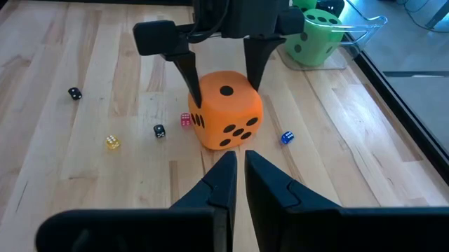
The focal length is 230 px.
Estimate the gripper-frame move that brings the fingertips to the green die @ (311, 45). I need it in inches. right: 5.8, up: 1.8, forward: 13.5
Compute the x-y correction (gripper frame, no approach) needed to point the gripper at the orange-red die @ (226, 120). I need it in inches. left: 0.3, down: 1.3
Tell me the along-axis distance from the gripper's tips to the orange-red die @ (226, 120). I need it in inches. 6.2
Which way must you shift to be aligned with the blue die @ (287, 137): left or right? right
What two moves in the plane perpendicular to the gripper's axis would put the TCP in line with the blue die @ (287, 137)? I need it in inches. right: 3.3, down: 3.2
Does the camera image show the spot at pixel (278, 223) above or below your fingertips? below
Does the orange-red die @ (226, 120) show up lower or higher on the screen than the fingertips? higher
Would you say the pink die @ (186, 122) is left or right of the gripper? left
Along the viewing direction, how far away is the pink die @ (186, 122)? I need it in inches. 13.6
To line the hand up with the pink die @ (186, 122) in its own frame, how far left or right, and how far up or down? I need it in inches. left: 2.6, down: 2.4
